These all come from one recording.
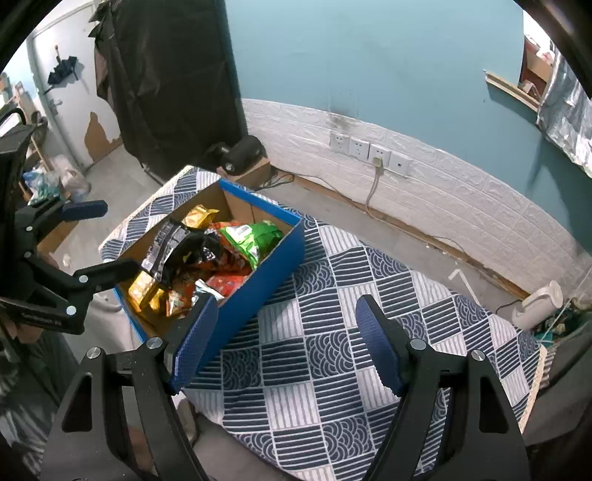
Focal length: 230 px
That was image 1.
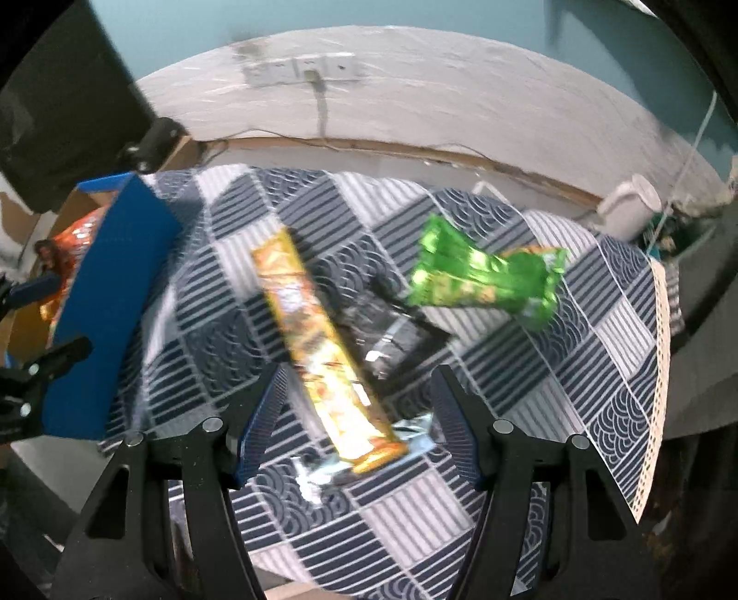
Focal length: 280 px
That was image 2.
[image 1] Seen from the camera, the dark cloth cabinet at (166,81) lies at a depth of 0.65 m.
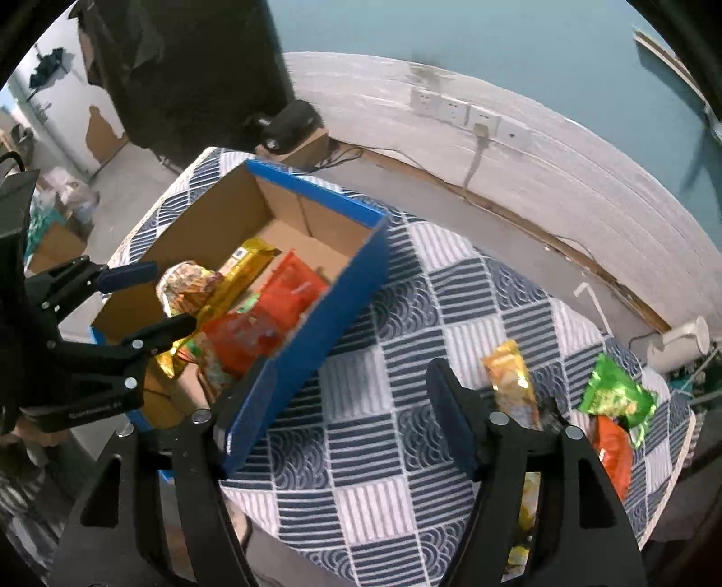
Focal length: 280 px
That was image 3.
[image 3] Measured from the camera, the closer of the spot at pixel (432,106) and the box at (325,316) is the box at (325,316).
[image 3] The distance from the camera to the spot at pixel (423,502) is 0.22 m.
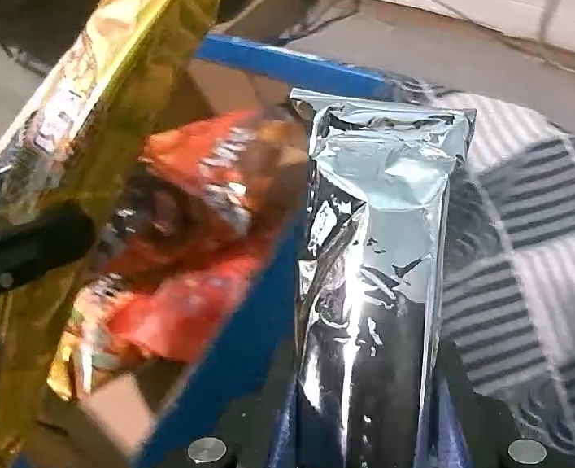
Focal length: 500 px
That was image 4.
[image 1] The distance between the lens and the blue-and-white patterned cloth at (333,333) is 0.34 m.
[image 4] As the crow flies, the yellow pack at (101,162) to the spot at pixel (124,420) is 0.24 m.
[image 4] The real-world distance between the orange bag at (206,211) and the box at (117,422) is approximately 0.18 m.
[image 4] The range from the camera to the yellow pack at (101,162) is 0.16 m.
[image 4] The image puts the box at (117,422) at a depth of 0.34 m.
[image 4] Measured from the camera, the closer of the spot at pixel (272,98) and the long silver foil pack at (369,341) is the long silver foil pack at (369,341).
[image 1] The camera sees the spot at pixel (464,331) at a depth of 0.30 m.
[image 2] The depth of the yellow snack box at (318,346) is 0.21 m.
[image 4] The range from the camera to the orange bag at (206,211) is 0.28 m.
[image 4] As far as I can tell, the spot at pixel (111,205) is 0.18 m from the camera.
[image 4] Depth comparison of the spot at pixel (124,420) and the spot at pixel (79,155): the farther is the spot at pixel (124,420).
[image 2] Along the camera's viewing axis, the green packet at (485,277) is 0.21 m out.
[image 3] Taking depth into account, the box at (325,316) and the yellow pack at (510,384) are 0.20 m apart.
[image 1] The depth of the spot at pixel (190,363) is 0.07 m.
